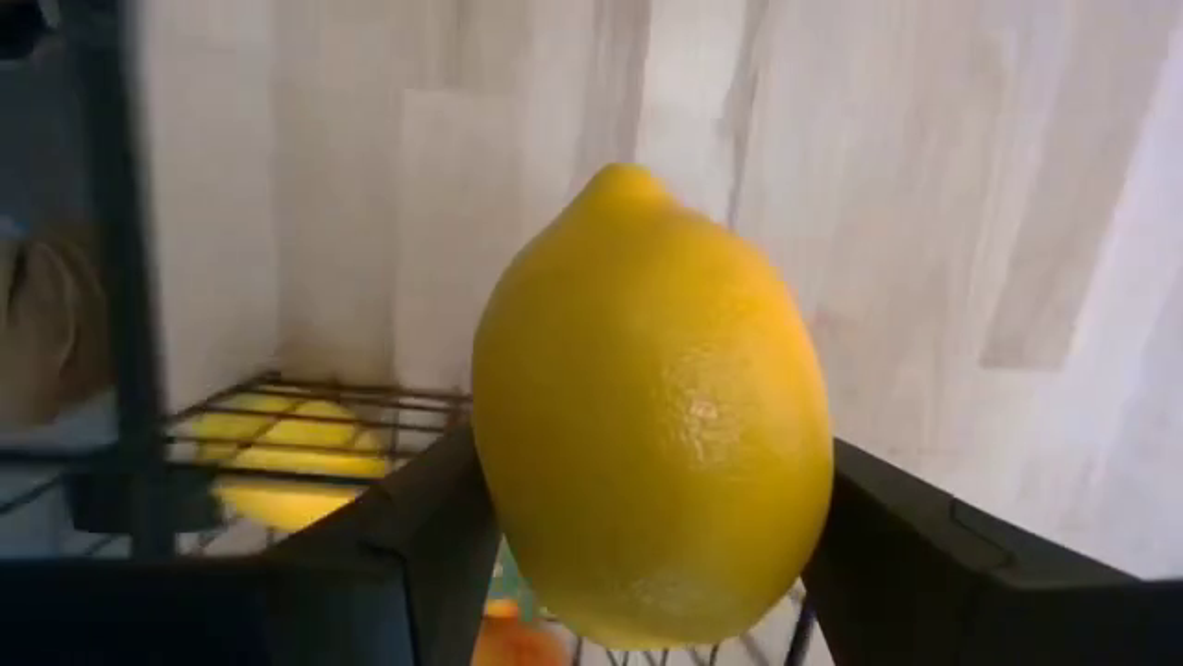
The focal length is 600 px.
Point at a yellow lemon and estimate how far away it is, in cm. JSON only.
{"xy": [646, 407], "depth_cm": 6.7}
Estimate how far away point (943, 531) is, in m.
0.066
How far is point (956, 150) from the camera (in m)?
0.262
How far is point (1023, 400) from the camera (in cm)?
30.8
